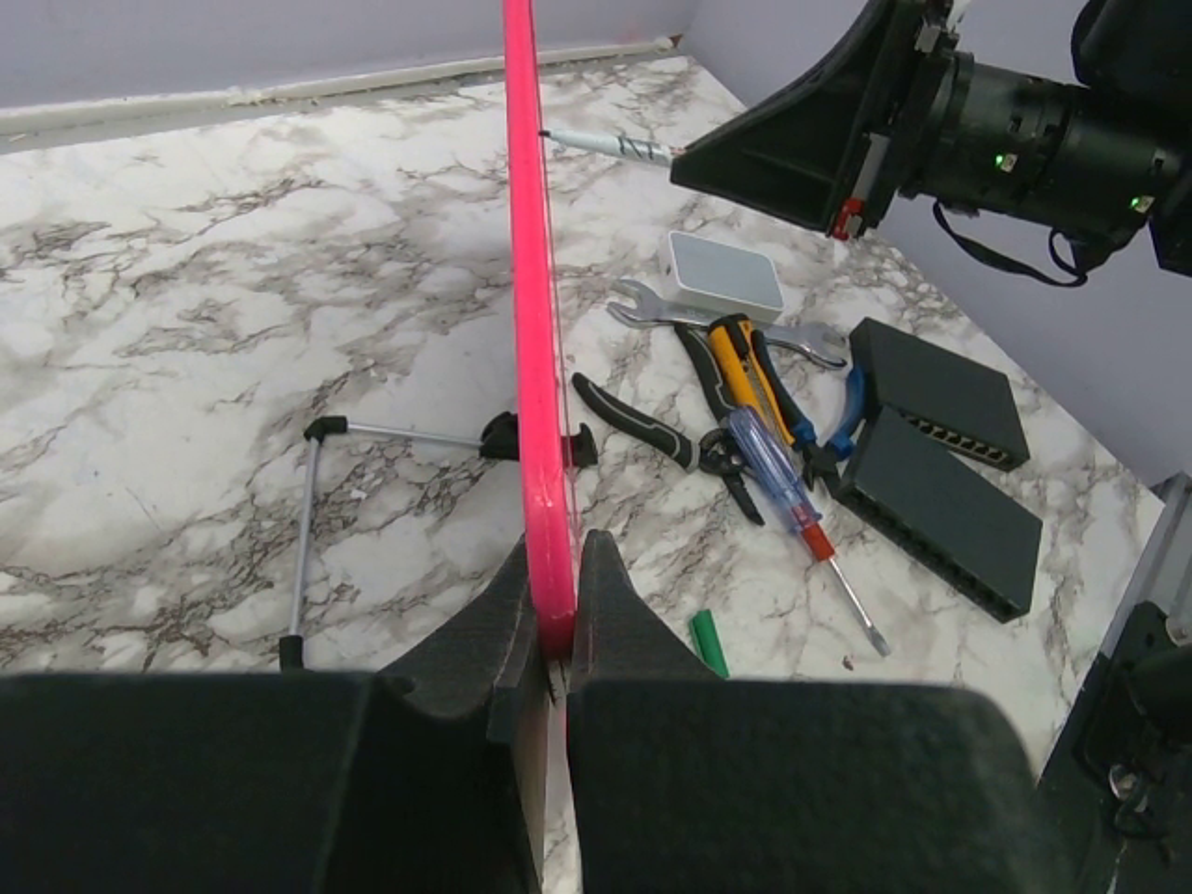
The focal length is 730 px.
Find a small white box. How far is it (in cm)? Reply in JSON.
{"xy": [714, 278], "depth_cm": 59.7}
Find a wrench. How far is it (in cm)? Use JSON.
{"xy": [812, 339], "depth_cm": 63.2}
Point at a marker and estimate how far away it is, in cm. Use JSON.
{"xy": [623, 148], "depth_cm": 36.4}
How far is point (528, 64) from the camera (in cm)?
14.8
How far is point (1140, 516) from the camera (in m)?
0.682
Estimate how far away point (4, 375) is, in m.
0.369
